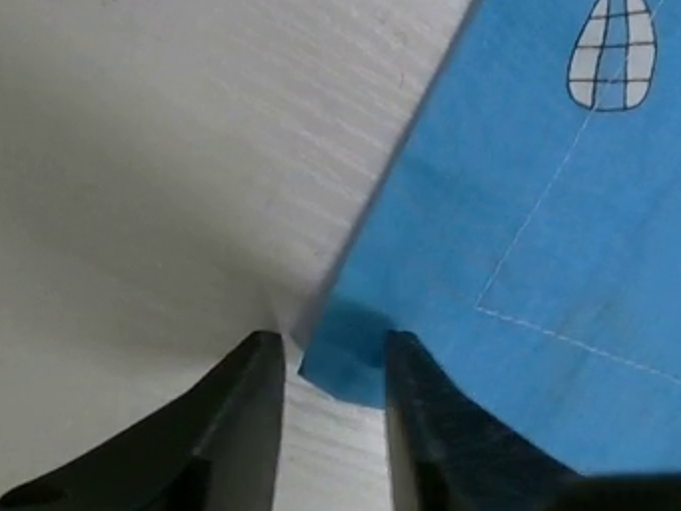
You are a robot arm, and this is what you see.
Question: What distance separates the point at (332, 182) from the camera, in millimetres? Answer in a sentence.
Answer: The depth is 140 mm.

Question: What distance separates the point at (622, 196) from the camera, in millimetres? Answer in a sentence.
Answer: The depth is 147 mm.

Question: What distance separates the point at (398, 382) from the camera, in millimetres? Answer in a sentence.
Answer: The depth is 111 mm.

Question: What distance separates the point at (386, 246) from the camera, in millimetres? Answer in a sentence.
Answer: The depth is 146 mm.

Question: What distance separates the point at (462, 292) from the camera, in millimetres? Answer in a sentence.
Answer: The depth is 151 mm.

Question: What distance separates the point at (202, 254) from the camera, in millimetres? Answer in a sentence.
Answer: The depth is 142 mm.

Question: how far the point at (622, 196) from the point at (462, 292)
In millimetres, please. Answer in a sentence.
Answer: That's roughly 35 mm.

Question: In this image, is the point at (572, 102) over 300 mm away from the camera?
Answer: No

